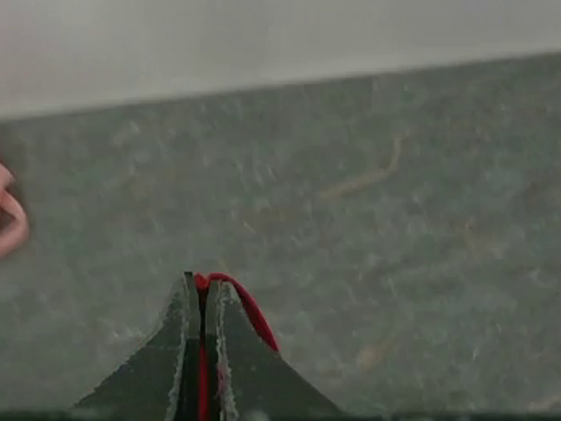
Which is closer to where the photo was taken from, the spot at pixel x=393, y=57 or the spot at pixel x=542, y=182?
The spot at pixel x=542, y=182 is closest.
Which is closer to where the photo was taken from, the spot at pixel x=70, y=371 or the spot at pixel x=285, y=159?
The spot at pixel x=70, y=371 is closest.
Which is closer to where the photo was taken from, the spot at pixel x=535, y=240 or the spot at pixel x=173, y=96?
The spot at pixel x=535, y=240 is closest.
Can you tell if the spot at pixel x=164, y=42 is more than 200 cm away from the camera? Answer yes or no.
no
